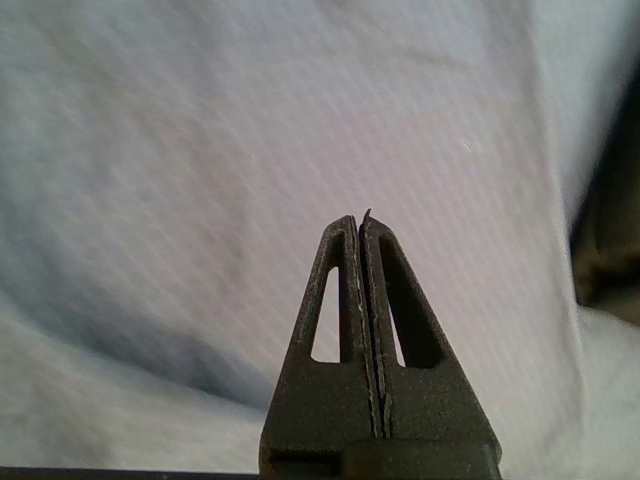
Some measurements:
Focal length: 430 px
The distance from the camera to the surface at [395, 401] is 7.1 centimeters.
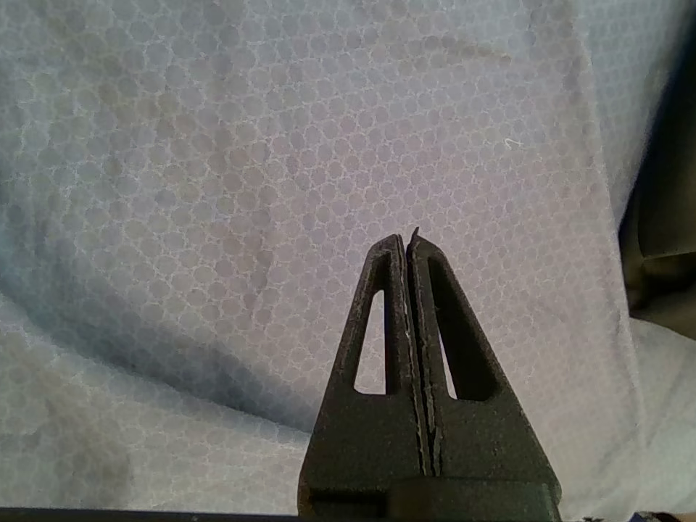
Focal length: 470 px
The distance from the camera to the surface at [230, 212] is 17.5 centimeters.
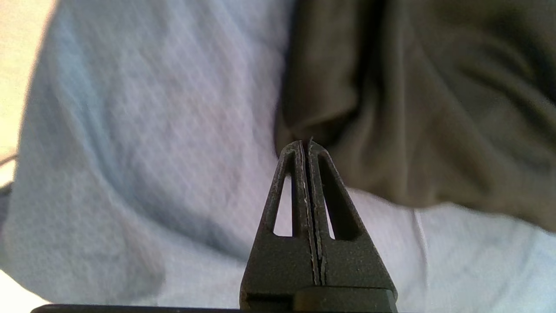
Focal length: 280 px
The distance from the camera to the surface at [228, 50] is 19.6 centimeters.
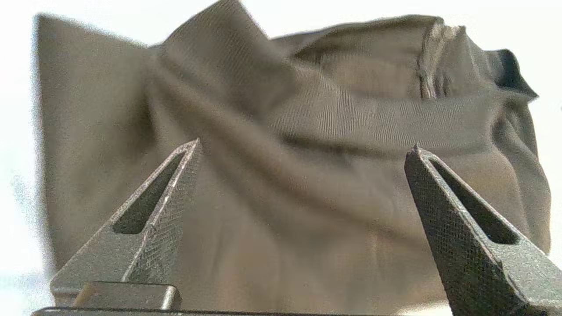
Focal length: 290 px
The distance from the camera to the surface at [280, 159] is 21.7 centimeters.
